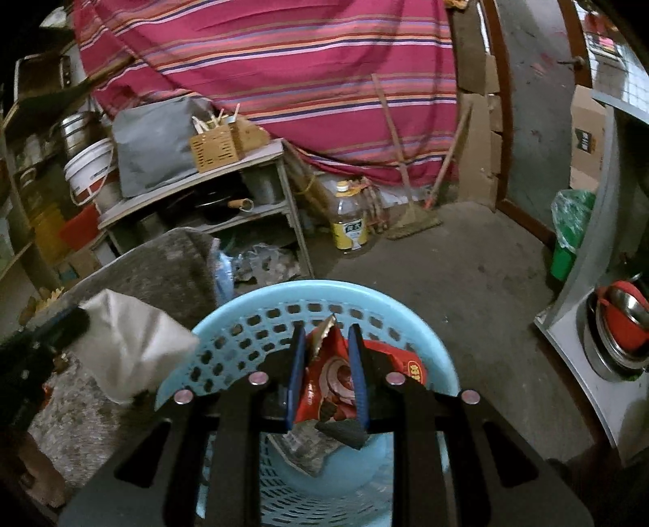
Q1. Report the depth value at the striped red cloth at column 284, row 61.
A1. 79.9 cm

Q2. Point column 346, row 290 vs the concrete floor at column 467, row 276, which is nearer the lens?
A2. point column 346, row 290

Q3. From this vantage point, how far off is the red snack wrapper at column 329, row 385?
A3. 10.9 cm

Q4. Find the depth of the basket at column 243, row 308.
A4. 25.5 cm

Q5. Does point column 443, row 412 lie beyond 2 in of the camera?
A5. yes

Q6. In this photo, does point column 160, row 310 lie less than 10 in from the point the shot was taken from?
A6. yes

